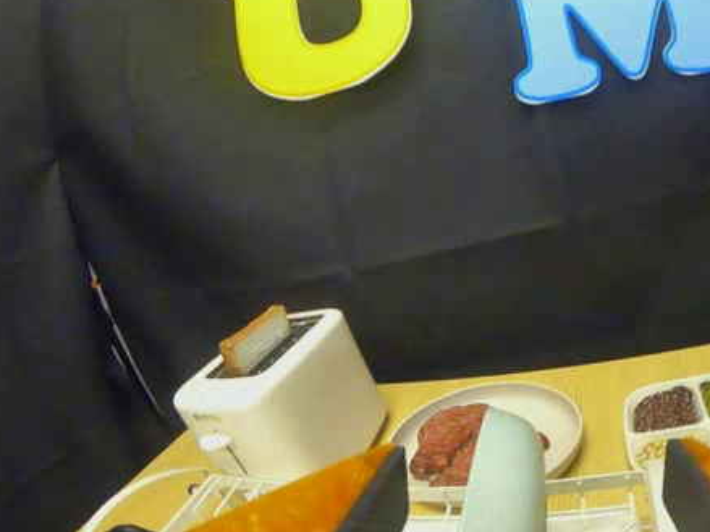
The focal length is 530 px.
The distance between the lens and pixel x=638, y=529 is 29.6 cm.
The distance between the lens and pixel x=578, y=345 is 69.2 cm.
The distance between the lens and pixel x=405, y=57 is 66.9 cm.
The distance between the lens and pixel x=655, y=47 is 55.4 cm.
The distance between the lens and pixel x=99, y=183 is 89.5 cm.
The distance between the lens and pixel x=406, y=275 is 74.0 cm.
